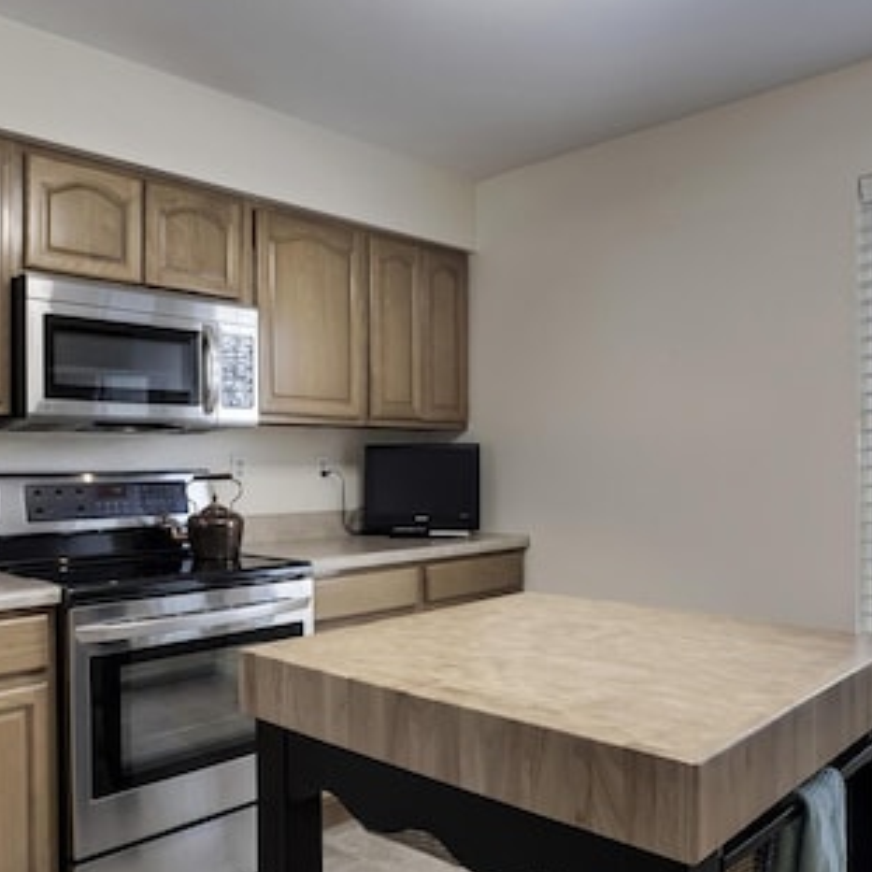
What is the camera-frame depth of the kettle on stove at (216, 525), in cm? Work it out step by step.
Opposite edges: (216, 474), (216, 565)
Actual size parallel to the image plane ≈ 28.3 cm
Size in pixels = 565 − 474 = 91 px
Focal length ≈ 890 px
Distance from the camera = focal length × actual size / size in pixels = 890 × 28.3 / 91 = 276.8 cm
